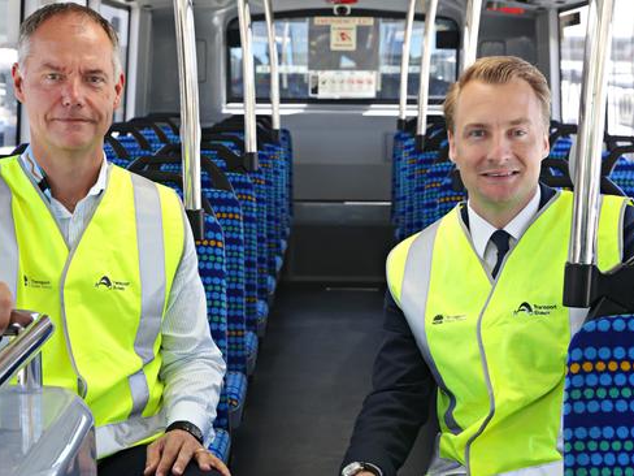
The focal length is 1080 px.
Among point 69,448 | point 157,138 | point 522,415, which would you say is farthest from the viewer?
point 157,138

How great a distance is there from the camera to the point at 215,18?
10.2 meters

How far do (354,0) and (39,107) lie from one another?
753cm

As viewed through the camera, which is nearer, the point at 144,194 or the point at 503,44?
the point at 144,194

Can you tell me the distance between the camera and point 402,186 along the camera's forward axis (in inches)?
290

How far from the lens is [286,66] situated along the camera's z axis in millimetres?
10255

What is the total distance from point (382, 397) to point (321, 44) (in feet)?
27.4

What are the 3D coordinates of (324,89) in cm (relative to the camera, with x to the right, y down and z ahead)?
(7, -140, 1020)

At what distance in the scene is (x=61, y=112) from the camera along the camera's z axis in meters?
2.20

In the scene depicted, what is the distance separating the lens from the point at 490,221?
2171mm

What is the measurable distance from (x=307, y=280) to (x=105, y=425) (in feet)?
21.1

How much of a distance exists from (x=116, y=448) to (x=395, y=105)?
27.2ft

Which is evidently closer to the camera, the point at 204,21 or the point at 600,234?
the point at 600,234

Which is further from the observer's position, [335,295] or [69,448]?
[335,295]

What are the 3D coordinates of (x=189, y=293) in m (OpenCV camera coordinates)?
(-0.28, 0.12, 2.36)

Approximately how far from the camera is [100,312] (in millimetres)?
2222

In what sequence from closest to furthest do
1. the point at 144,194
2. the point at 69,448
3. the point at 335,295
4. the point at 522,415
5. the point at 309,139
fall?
the point at 69,448 < the point at 522,415 < the point at 144,194 < the point at 335,295 < the point at 309,139

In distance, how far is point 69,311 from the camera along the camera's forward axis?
2187 mm

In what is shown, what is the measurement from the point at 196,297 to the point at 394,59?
8140mm

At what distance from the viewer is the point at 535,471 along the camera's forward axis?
6.53 feet

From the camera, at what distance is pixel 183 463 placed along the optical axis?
214 centimetres

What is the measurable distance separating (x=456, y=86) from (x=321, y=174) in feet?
24.9

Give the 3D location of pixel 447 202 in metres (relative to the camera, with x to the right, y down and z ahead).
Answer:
(0.48, -0.13, 3.99)
